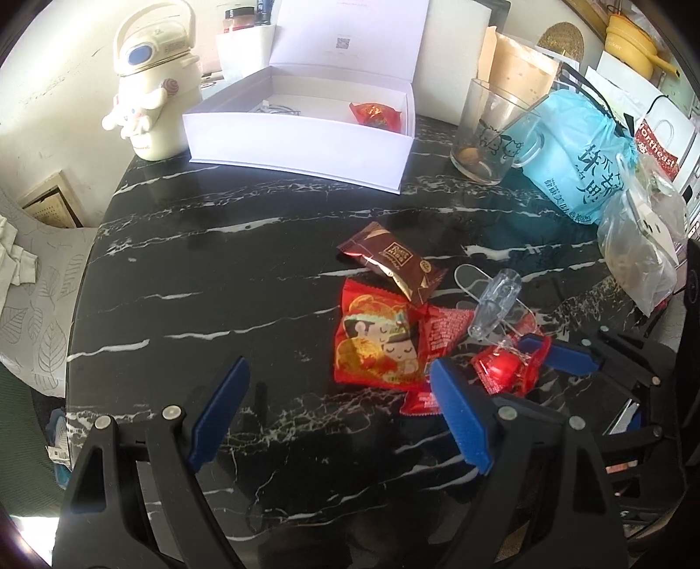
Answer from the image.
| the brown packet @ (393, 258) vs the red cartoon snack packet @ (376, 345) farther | brown packet |
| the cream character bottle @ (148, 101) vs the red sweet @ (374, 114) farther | red sweet |
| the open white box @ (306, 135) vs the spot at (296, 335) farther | open white box @ (306, 135) |
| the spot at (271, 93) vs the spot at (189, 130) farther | spot at (271, 93) |
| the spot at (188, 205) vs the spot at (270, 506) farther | spot at (188, 205) |
